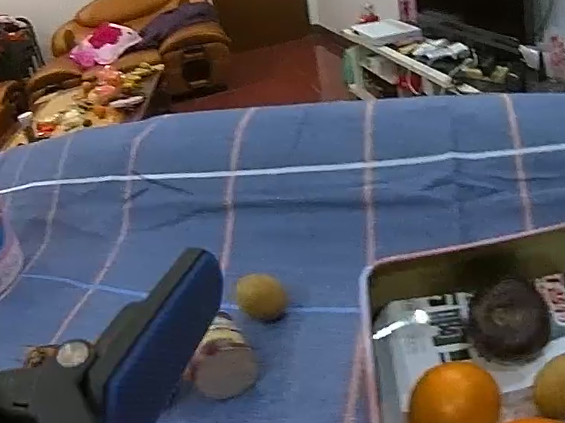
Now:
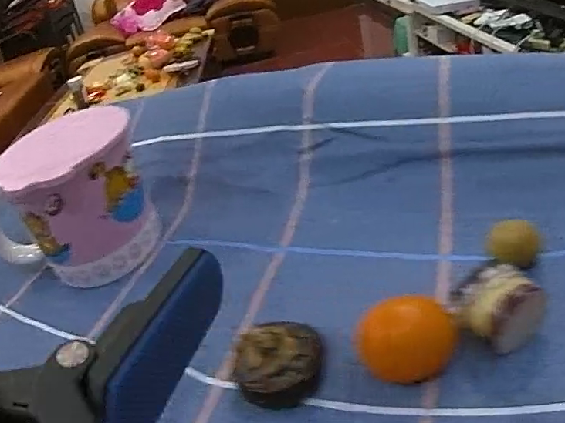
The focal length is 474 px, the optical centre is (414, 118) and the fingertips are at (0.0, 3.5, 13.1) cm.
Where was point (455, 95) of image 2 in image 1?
[245, 149]
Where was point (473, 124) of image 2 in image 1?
[257, 177]
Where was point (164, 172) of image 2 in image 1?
[32, 214]
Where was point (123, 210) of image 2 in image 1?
out of view
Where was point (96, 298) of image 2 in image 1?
out of view
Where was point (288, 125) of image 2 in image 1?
[116, 175]
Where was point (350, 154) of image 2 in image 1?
[159, 204]
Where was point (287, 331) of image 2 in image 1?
[53, 352]
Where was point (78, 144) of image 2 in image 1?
out of view
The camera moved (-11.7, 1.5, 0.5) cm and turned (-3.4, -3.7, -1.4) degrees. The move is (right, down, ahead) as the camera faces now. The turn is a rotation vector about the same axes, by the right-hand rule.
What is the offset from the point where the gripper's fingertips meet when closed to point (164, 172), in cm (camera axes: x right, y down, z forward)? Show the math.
In image 1: (32, 214)
Lens distortion: too large to triangulate
Depth ~ 31.8 cm
Right of the camera ~ -18.7 cm
Down from the camera ~ 4.1 cm
From the fingertips = (right, down, depth) - fingertips = (-18.7, 4.1, 31.8) - (0.0, 3.5, 13.1) = (-18.7, 0.6, 18.7) cm
If I closed now, would that point be between the fingertips? no
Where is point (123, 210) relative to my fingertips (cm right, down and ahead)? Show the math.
In image 1: out of view, so can't triangulate
Depth ~ 23.6 cm
Right of the camera ~ -17.0 cm
Down from the camera ~ 5.4 cm
From the fingertips = (right, down, depth) - fingertips = (-17.0, 5.4, 23.6) - (0.0, 3.5, 13.1) = (-17.0, 1.9, 10.5) cm
If I closed now, would that point be between the fingertips? no
